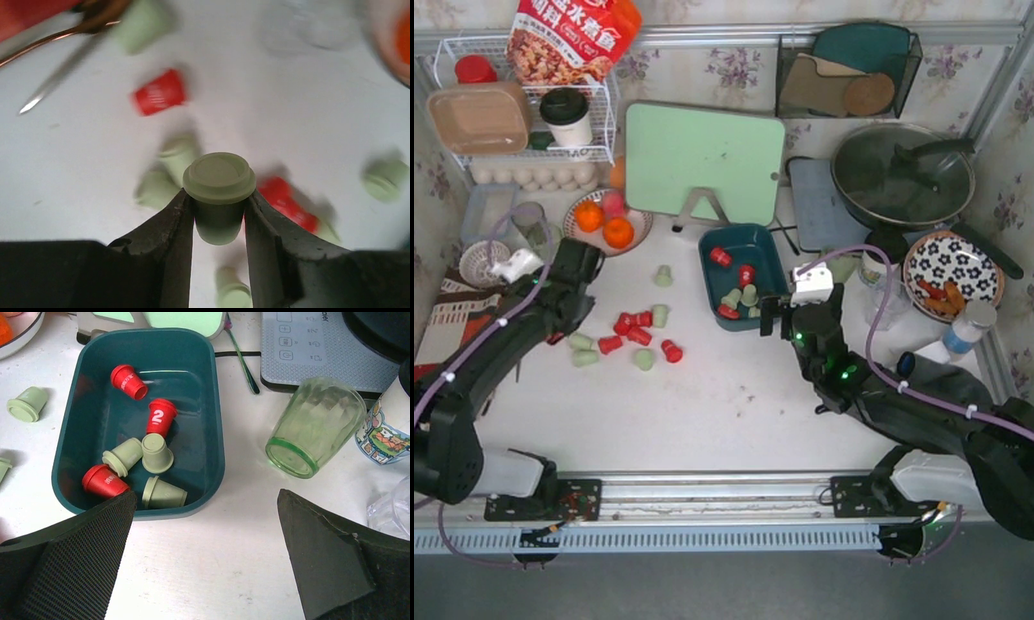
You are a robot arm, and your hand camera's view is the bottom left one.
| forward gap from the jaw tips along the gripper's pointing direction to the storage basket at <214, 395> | 15.3 cm |
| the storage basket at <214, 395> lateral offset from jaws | Right 1.4 cm |
